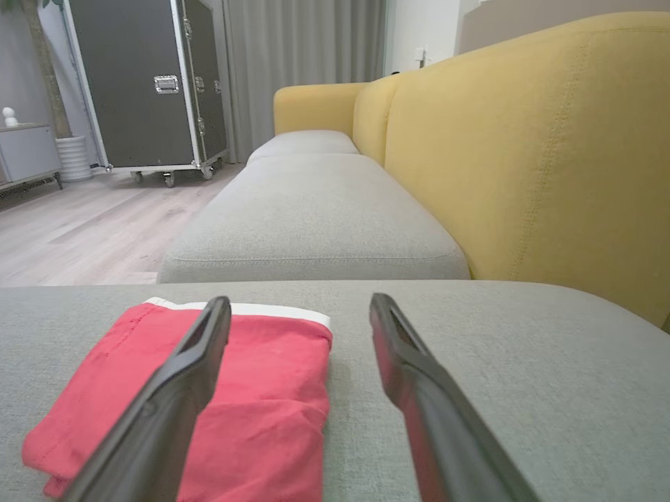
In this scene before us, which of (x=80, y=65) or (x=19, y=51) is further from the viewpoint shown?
(x=19, y=51)

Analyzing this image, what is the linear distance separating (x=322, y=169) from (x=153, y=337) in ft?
3.152

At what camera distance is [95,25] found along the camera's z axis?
6.861 ft

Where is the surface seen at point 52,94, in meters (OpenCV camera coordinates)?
(-2.278, -1.282, 2.593)

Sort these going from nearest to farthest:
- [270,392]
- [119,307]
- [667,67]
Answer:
[270,392], [119,307], [667,67]

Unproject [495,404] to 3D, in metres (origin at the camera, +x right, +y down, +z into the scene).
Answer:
(0.110, 0.106, 0.240)

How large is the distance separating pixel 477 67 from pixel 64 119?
3295mm

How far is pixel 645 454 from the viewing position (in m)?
0.212

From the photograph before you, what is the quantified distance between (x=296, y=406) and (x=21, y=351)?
263 mm

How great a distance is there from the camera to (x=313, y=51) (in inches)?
128.12

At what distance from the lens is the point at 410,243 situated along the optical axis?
0.616m

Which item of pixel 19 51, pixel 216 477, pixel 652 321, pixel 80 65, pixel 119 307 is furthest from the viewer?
pixel 19 51

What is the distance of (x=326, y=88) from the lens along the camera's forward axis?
2626 mm

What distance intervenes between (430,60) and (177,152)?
1723 mm

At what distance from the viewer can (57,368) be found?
0.241m

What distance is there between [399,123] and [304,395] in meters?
1.257

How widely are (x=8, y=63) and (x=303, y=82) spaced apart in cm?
238.1

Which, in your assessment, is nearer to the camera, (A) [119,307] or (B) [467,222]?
(A) [119,307]

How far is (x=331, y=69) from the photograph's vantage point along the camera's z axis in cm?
331.7

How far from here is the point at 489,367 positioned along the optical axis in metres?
0.276

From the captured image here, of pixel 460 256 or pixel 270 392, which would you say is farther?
pixel 460 256

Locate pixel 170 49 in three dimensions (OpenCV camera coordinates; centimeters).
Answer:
(-105.5, -130.1, 218.5)

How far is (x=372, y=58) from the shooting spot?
331.9cm
